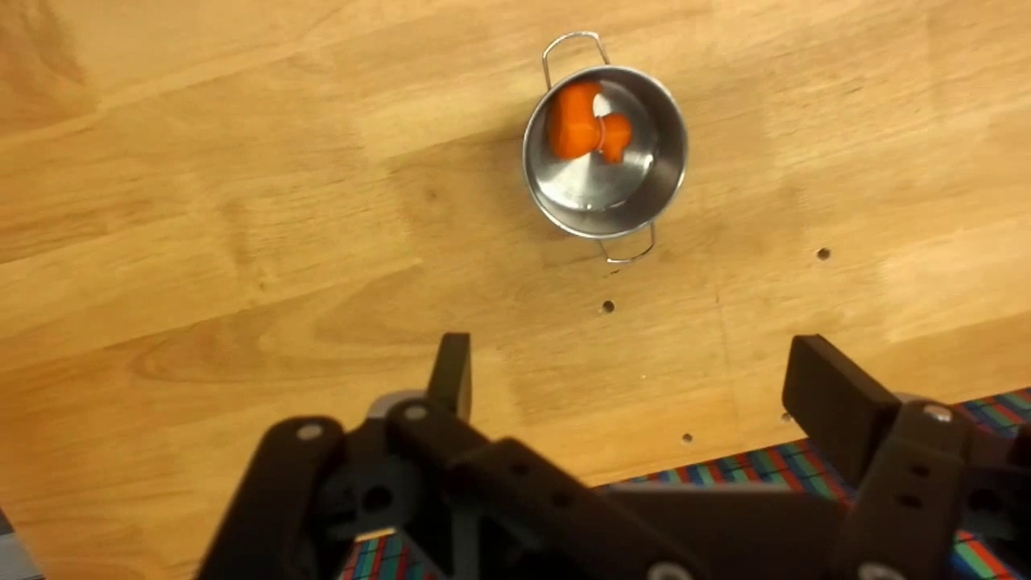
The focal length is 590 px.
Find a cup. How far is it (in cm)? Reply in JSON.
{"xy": [676, 164], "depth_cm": 37.3}
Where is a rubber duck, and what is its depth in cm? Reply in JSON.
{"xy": [574, 124], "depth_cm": 35.3}
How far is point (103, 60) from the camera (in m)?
0.380
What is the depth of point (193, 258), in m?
0.423
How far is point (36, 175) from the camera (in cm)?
40.2
